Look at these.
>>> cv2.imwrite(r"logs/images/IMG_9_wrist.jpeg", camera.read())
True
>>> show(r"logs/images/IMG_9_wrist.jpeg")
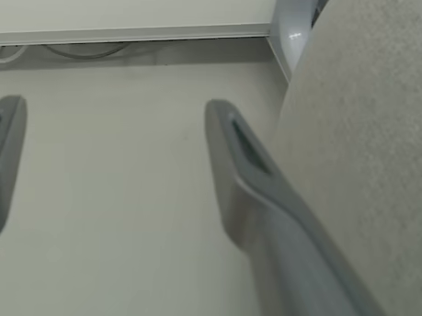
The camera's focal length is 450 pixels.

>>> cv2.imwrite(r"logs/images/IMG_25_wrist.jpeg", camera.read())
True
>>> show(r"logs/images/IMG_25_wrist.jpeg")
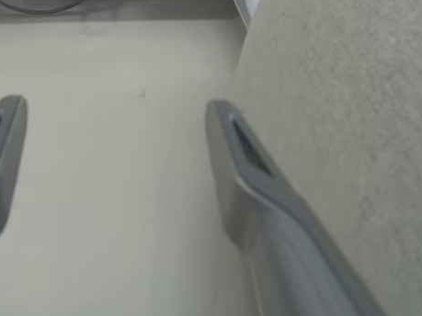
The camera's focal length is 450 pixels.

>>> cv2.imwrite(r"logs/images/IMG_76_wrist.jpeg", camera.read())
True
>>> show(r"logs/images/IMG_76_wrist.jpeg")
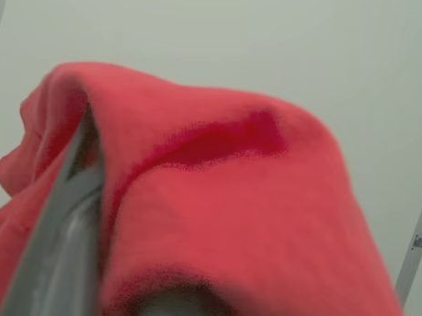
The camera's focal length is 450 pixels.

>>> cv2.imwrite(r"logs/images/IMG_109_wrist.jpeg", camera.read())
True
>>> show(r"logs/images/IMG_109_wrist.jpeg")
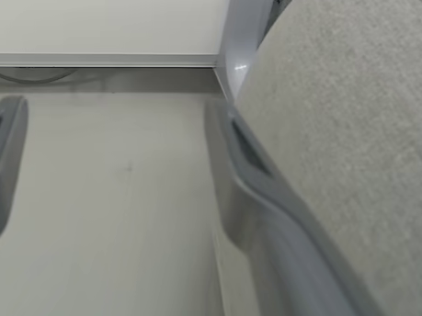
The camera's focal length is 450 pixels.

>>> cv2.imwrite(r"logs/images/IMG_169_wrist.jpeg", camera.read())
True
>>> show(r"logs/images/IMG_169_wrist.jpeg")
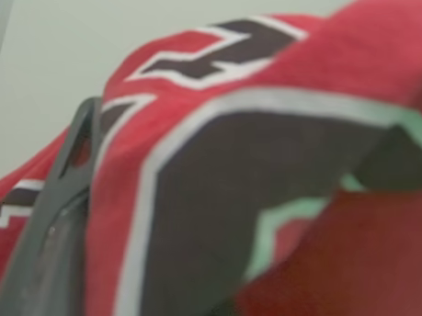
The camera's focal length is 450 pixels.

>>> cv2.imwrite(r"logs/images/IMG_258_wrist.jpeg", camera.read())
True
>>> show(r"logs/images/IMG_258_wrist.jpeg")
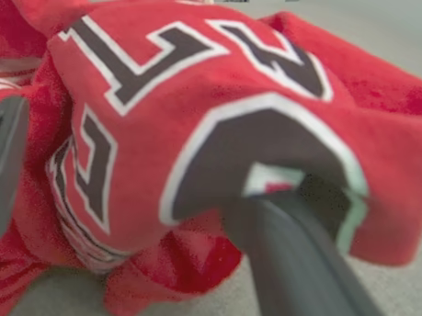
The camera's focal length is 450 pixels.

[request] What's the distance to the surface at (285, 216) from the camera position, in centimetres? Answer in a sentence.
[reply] In this image, the depth of the surface at (285, 216) is roughly 7.9 cm.
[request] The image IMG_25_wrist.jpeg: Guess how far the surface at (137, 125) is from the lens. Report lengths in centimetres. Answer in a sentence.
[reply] The camera sees the surface at (137, 125) at a depth of 48.0 cm.
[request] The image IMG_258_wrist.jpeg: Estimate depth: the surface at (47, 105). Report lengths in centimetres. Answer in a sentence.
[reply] The z-distance from the camera to the surface at (47, 105) is 12.7 cm.
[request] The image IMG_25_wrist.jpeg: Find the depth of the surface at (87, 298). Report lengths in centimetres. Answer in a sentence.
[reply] Looking through the camera, the surface at (87, 298) is about 37.0 cm away.
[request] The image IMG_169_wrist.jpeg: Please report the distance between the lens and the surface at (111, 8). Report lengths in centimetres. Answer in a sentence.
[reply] The camera sees the surface at (111, 8) at a depth of 57.3 cm.
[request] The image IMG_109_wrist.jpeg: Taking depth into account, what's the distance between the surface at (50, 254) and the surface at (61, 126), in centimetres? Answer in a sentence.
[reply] The direct distance between the surface at (50, 254) and the surface at (61, 126) works out to 17.7 cm.
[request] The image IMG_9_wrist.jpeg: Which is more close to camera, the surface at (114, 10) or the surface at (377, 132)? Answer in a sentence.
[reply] Of the two, the surface at (114, 10) and the surface at (377, 132), the one nearest the camera is the surface at (377, 132).
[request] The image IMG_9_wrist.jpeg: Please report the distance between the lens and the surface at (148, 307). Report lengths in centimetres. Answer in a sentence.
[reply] The distance between the lens and the surface at (148, 307) is 42.6 cm.
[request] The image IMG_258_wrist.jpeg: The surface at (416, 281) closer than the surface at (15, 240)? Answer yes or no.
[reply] No
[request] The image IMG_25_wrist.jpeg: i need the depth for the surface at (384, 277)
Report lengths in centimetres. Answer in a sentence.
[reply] Seen from the camera, the surface at (384, 277) lies at a depth of 15.3 cm.
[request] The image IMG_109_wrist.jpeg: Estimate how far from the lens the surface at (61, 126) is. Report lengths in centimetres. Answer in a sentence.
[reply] The surface at (61, 126) lies at roughly 55.1 cm from the camera.
